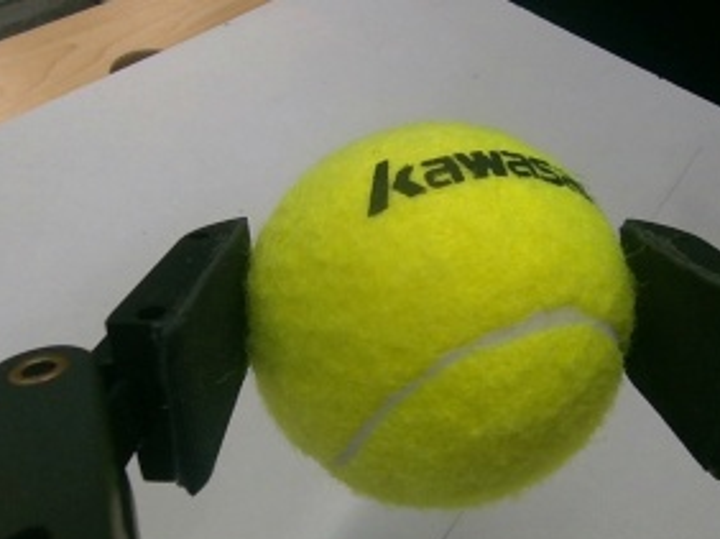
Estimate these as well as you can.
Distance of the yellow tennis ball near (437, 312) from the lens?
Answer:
0.065 meters
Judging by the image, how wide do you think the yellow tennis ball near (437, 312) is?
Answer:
0.055 meters
